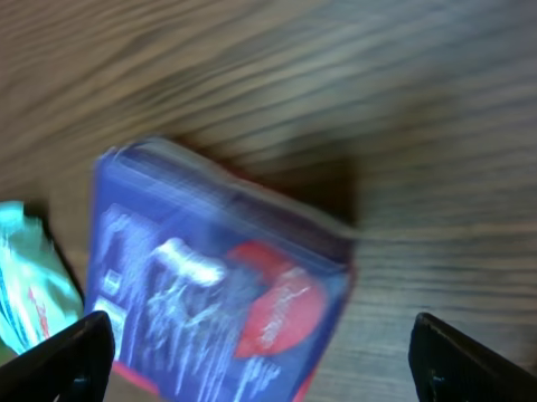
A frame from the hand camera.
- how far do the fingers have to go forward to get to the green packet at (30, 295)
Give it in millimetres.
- 123 millimetres
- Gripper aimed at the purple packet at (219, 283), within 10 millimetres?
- no
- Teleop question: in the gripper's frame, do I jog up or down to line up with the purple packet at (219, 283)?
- down
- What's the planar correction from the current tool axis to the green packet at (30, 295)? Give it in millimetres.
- 156 millimetres to the left, 90 millimetres down
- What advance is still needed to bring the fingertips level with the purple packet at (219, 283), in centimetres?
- 5.0 centimetres
